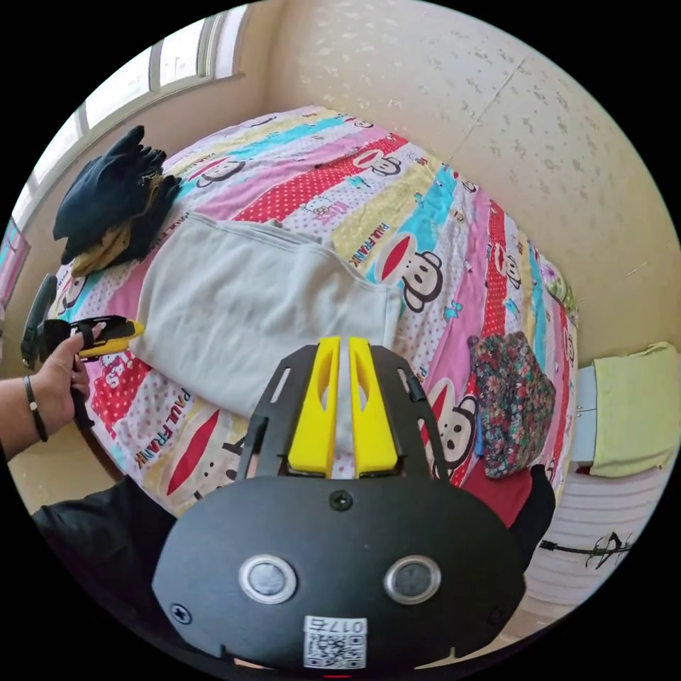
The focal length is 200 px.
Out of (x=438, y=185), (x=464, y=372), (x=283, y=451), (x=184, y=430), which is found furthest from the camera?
(x=438, y=185)

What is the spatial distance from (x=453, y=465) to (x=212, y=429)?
47.7 centimetres

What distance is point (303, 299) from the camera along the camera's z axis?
0.30 m

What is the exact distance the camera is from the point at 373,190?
48.7cm

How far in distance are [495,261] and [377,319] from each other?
645 millimetres

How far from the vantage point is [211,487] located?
23.2 cm

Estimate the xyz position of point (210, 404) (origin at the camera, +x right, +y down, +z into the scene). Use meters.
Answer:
(-0.212, 0.092, 0.279)

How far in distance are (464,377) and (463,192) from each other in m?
0.88

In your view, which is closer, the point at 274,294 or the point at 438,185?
the point at 274,294

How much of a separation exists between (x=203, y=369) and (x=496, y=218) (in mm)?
1277

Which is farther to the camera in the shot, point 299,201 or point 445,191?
point 445,191

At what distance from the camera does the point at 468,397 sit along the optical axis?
398 millimetres

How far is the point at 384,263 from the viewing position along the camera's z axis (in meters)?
0.42

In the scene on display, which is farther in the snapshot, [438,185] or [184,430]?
[438,185]

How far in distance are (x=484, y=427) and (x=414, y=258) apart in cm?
42.9

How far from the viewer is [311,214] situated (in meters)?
0.41

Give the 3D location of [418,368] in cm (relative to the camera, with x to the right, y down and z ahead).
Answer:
(16.4, 4.2, 39.2)

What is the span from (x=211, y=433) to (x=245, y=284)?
0.25 m

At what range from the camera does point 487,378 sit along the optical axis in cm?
36.2

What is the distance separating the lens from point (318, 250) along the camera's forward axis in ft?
1.04

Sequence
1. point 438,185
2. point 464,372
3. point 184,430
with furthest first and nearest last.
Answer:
point 438,185
point 464,372
point 184,430

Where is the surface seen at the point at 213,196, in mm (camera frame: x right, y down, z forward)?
(-332, -401, 370)

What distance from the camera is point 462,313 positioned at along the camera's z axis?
17.65 inches
